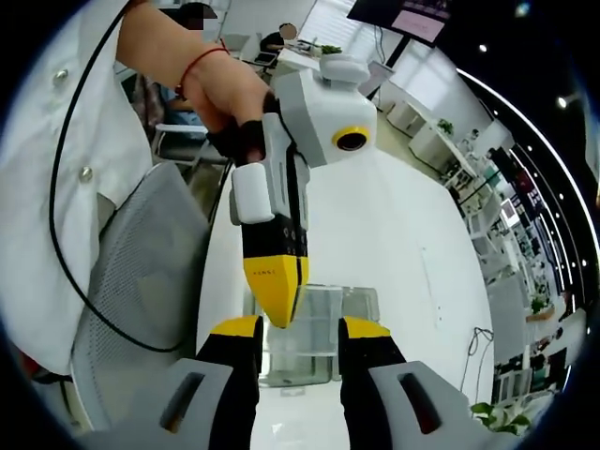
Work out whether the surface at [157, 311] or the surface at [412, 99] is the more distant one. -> surface at [412, 99]
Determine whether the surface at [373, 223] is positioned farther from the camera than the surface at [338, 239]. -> yes
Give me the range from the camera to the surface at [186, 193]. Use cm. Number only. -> 25.6
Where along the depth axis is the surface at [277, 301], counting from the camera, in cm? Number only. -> 11.2
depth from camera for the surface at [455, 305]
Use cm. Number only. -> 48.2
